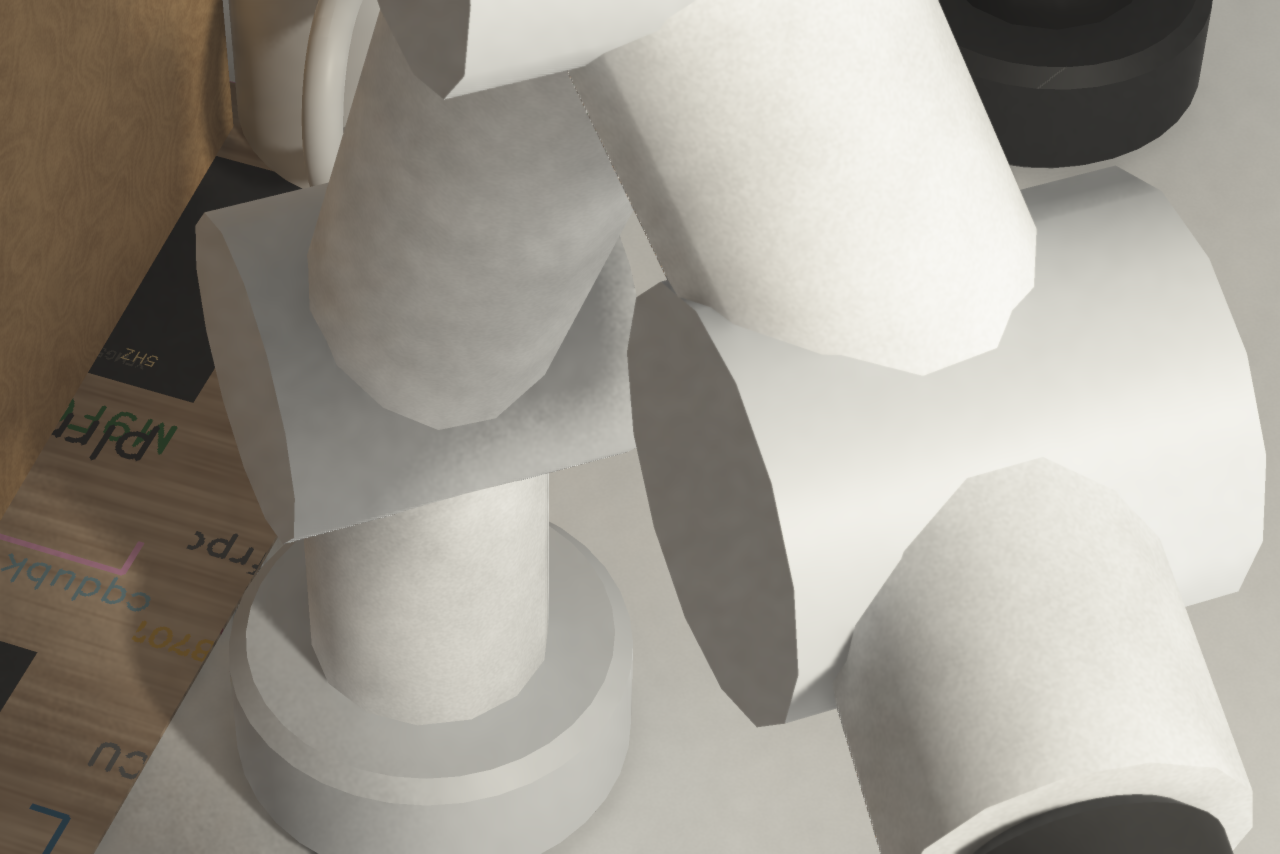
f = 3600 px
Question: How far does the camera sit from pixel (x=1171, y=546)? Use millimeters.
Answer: 516 millimetres

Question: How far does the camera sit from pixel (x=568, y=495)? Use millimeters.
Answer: 861 millimetres

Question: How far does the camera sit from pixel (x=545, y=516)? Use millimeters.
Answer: 752 millimetres

